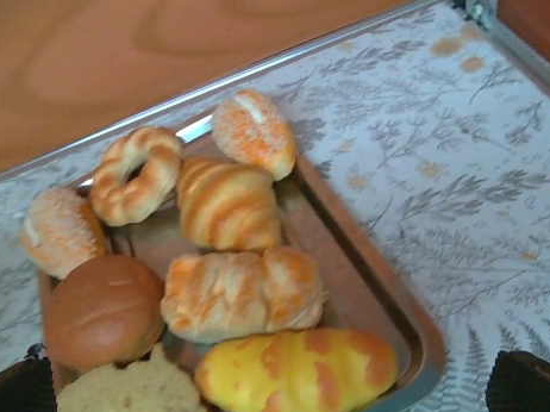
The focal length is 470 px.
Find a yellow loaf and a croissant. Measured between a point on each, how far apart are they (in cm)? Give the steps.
Yellow loaf: at (289, 380), depth ≈ 26.0 cm
Croissant: at (226, 200), depth ≈ 35.0 cm
Difference in the image plane ≈ 11.3 cm
Depth difference = 35.0 - 26.0 = 9.0 cm
Total distance = √(difference in the image plane² + depth difference²) = √(11.3² + 9.0²) = 14.4 cm
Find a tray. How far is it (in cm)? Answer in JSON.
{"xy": [369, 299], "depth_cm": 31.7}
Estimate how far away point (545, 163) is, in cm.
33.9
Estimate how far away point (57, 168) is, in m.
0.527
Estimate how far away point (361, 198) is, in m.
0.372
